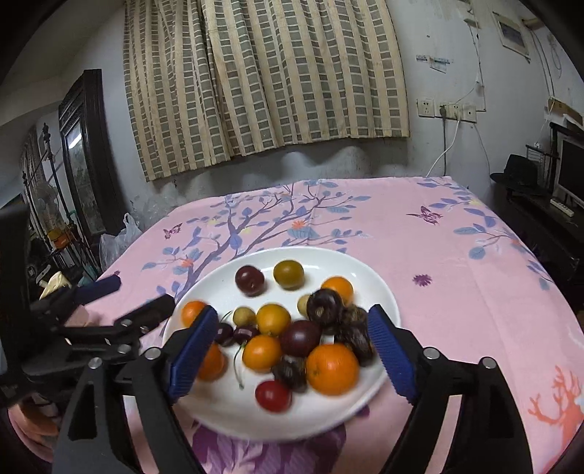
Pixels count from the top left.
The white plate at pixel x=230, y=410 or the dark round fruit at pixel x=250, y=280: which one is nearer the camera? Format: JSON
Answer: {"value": "white plate"}
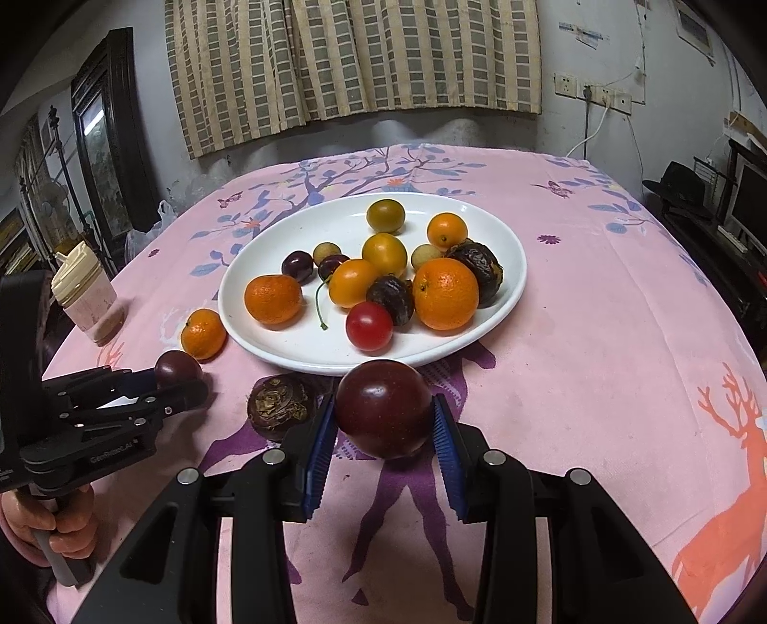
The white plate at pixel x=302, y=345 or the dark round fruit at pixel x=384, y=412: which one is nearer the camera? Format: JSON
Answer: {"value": "dark round fruit"}
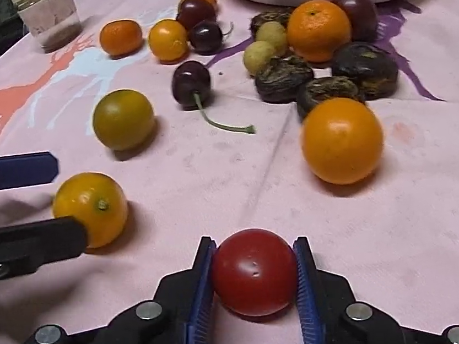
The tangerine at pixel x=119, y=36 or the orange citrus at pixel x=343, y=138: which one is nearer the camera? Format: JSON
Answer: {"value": "orange citrus"}
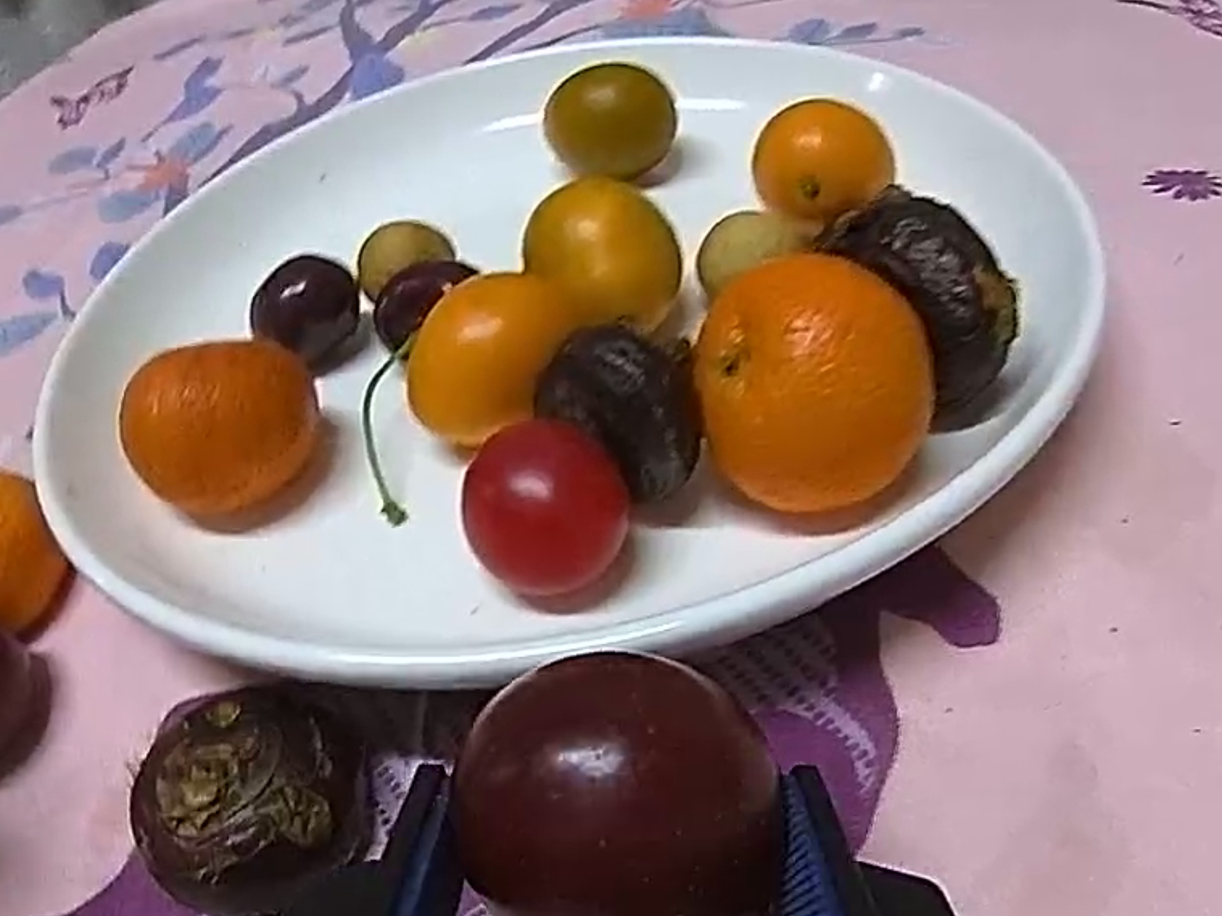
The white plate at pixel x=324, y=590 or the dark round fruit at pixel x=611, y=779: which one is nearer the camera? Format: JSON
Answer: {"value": "dark round fruit"}
